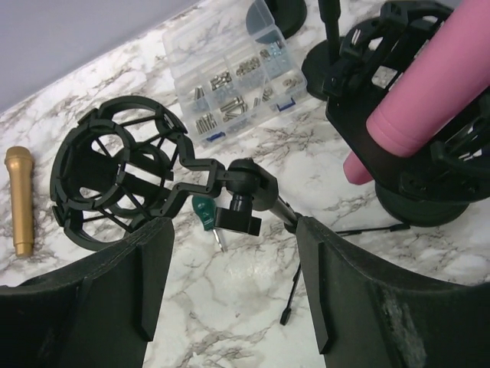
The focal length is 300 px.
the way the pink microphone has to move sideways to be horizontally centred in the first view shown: left.
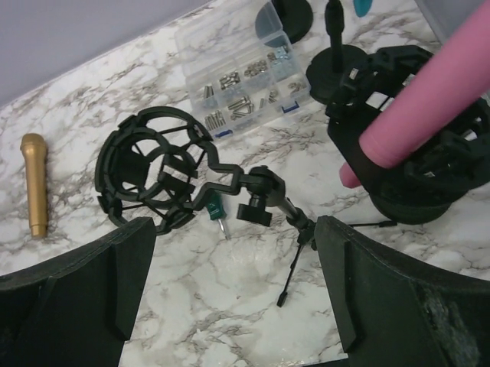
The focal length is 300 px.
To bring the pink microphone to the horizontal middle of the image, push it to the left.
